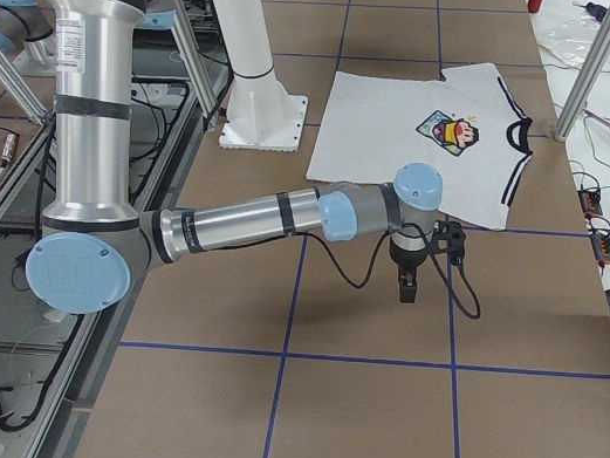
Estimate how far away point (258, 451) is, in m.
0.91
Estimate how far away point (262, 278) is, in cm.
114.0
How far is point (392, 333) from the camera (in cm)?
105.5
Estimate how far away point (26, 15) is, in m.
1.56
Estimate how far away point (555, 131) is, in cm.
142.7
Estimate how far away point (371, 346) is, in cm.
103.2
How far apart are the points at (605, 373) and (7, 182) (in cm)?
181.4
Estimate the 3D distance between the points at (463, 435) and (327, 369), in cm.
32.9
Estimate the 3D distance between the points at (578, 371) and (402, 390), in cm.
41.4
